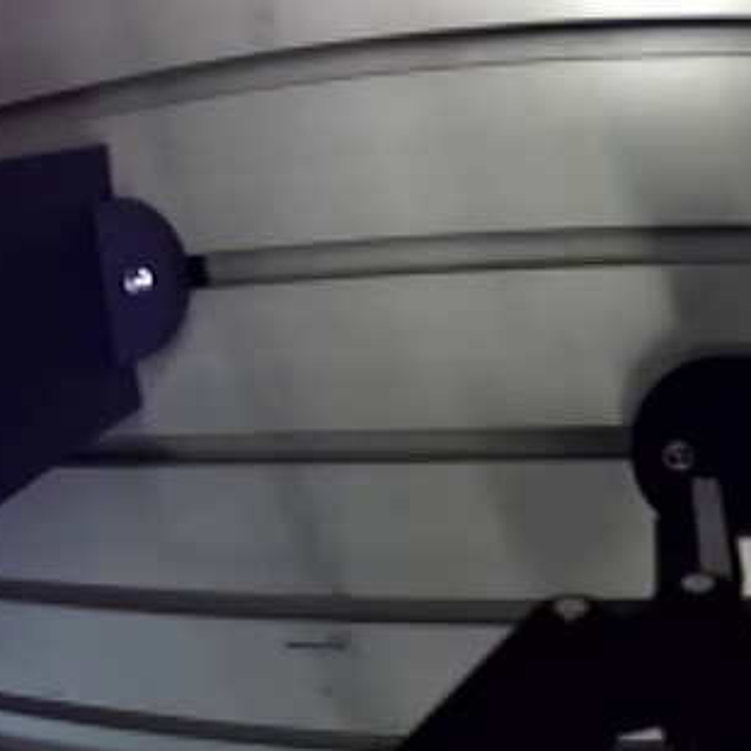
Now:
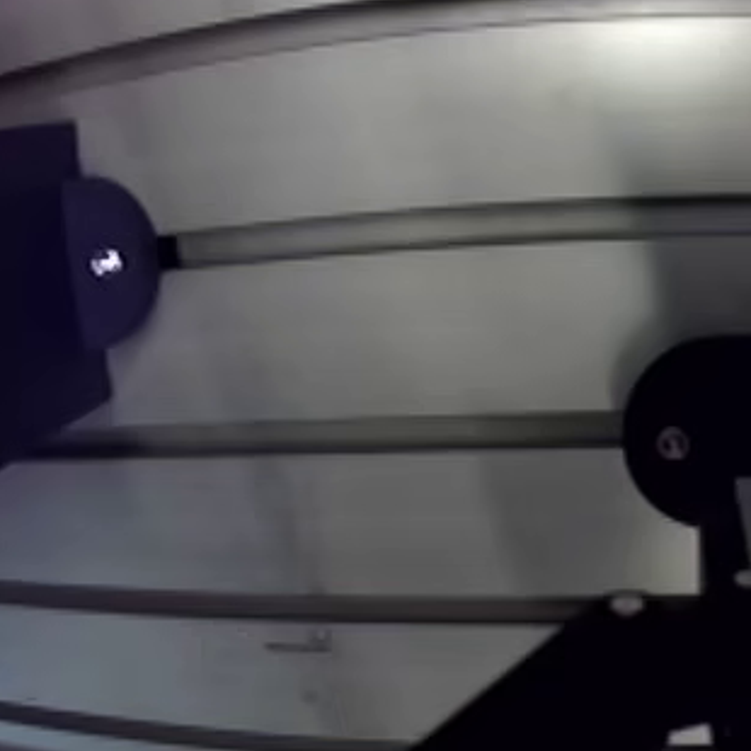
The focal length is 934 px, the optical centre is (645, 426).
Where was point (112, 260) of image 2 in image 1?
[144, 279]
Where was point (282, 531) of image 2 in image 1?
[305, 536]
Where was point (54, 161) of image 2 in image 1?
[87, 183]
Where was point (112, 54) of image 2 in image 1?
[141, 78]
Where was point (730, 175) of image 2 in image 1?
[734, 206]
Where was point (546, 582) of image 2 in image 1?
[557, 585]
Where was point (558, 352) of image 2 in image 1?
[571, 370]
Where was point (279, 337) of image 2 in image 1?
[305, 354]
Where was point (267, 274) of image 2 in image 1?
[294, 294]
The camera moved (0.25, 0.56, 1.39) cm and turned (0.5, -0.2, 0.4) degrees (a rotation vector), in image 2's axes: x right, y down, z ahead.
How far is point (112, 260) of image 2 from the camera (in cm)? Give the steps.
Match in image 1: (144, 279)
Lens distortion: too large to triangulate
Estimated depth: about 19.7 cm
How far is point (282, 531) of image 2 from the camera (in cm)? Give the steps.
Match in image 1: (305, 536)
Lens distortion: too large to triangulate
Estimated depth: about 23.2 cm
